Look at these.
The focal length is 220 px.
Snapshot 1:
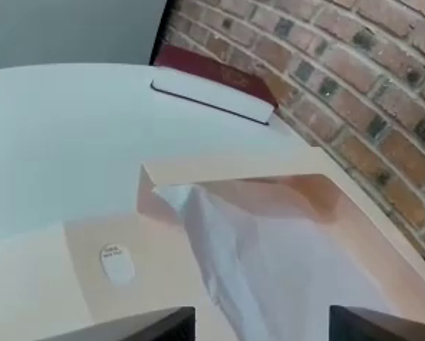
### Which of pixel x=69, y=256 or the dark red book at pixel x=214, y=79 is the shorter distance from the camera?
Pixel x=69, y=256.

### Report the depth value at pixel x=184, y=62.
40.7 centimeters.

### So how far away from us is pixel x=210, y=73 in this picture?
40.8 centimeters.

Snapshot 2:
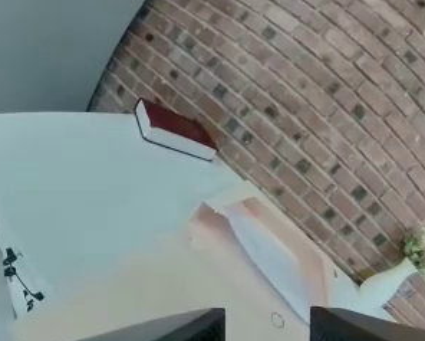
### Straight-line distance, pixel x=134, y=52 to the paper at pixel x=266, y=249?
91.0 centimeters.

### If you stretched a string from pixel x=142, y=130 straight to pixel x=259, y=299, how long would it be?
49.2 centimeters.

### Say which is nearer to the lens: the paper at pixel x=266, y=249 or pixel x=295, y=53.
The paper at pixel x=266, y=249.

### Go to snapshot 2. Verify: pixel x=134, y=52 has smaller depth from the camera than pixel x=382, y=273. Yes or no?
No.

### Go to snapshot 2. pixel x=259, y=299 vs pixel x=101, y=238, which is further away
Pixel x=259, y=299.

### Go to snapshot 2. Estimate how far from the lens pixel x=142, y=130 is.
58.7 centimeters.

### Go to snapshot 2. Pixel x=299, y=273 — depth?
46.0 centimeters.

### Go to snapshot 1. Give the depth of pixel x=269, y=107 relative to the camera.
41.2 centimeters.

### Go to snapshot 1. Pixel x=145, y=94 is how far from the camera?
37.1 centimeters.

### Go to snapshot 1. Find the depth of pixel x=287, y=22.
45.1 centimeters.

